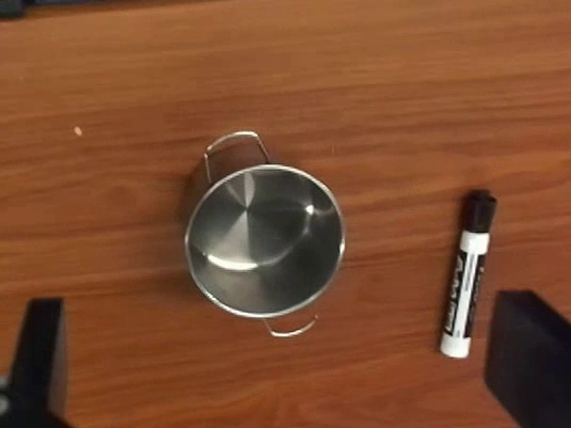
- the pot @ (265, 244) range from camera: 21 in
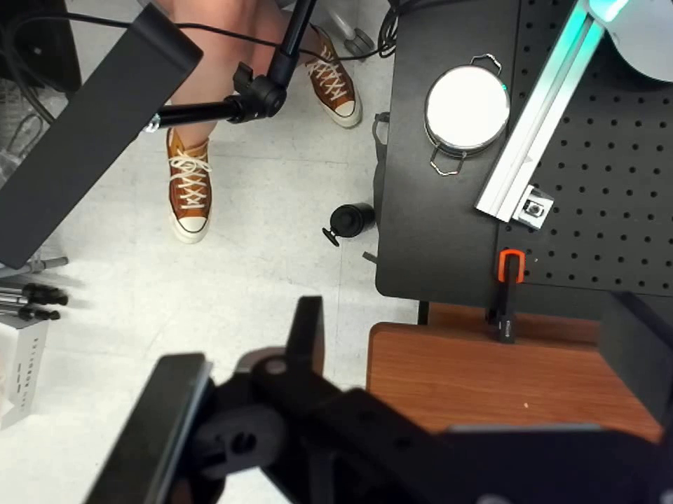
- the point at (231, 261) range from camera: 62 in
